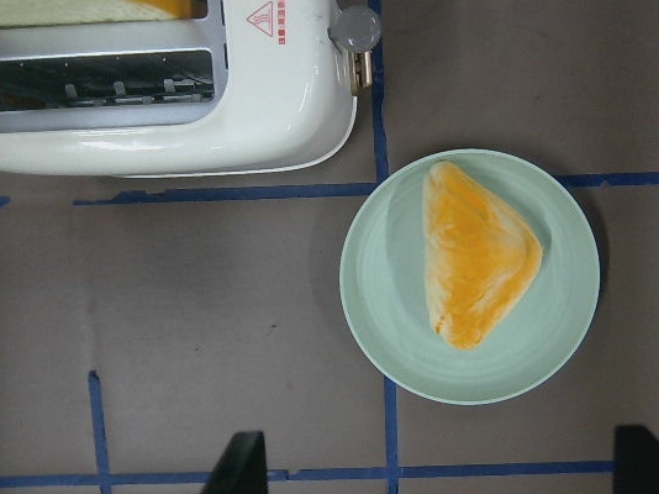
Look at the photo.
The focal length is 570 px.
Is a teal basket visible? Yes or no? no
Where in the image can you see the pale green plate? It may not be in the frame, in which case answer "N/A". (378, 297)
